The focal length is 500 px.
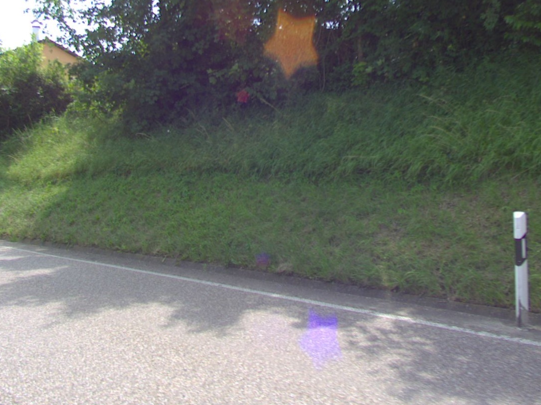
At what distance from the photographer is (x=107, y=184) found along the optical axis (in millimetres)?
11944

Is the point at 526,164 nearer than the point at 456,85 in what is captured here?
Yes

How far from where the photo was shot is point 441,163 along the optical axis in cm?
758

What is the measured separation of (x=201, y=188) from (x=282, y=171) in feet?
5.93

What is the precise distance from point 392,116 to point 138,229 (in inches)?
209

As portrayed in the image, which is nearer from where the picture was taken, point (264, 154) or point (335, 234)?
point (335, 234)

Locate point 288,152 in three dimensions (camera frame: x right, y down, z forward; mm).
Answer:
(334, -915, 9363)

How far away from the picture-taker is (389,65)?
10.5 meters

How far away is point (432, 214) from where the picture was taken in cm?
707

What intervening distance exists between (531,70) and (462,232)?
3.97 metres

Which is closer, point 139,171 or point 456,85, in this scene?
point 456,85

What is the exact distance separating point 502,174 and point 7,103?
659 inches

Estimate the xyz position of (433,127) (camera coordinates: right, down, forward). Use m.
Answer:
(2.62, -1.18, 8.13)

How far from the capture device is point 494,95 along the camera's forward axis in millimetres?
8484

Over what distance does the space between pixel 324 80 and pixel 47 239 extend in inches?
286

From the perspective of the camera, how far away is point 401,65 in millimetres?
9785

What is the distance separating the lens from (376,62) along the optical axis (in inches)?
383

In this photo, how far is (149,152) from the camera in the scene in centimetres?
1203

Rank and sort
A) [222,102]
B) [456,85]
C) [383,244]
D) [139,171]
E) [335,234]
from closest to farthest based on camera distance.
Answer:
[383,244] < [335,234] < [456,85] < [139,171] < [222,102]

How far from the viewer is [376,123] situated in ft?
29.4

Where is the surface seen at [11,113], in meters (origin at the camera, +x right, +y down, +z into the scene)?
(-9.47, -3.17, 17.71)

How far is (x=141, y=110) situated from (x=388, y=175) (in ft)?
25.3

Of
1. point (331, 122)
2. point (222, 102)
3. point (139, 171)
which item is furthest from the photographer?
point (222, 102)
